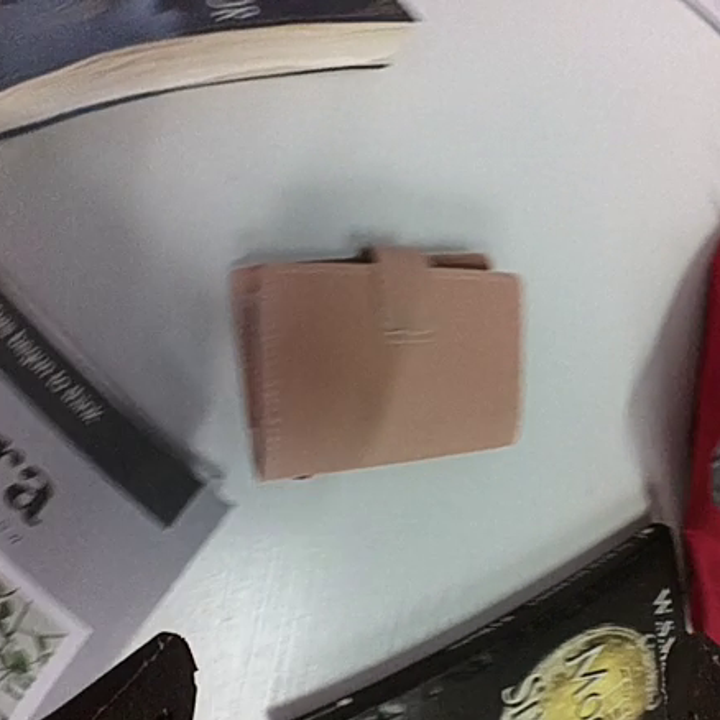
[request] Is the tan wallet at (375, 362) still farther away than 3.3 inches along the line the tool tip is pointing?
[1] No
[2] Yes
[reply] [2] Yes
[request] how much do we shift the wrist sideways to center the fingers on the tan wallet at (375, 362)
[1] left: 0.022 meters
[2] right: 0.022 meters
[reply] [1] left: 0.022 meters
